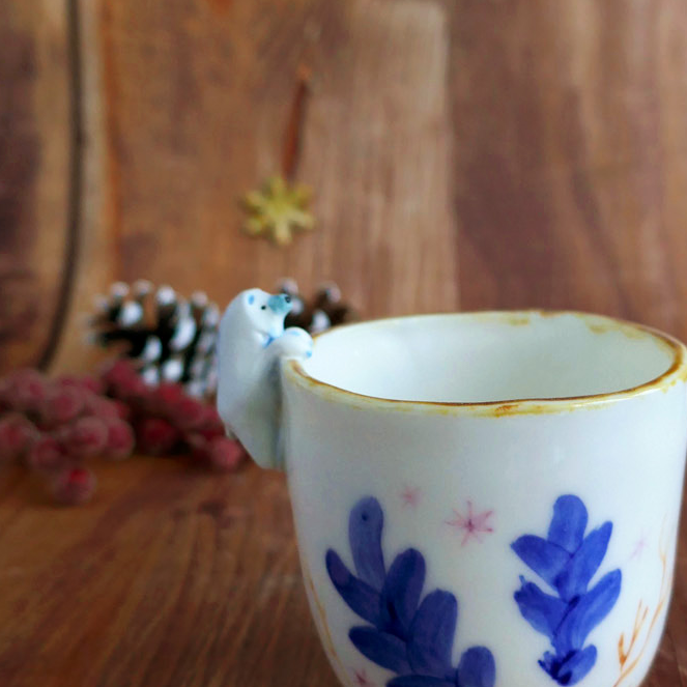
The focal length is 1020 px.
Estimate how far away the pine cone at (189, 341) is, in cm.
42.1
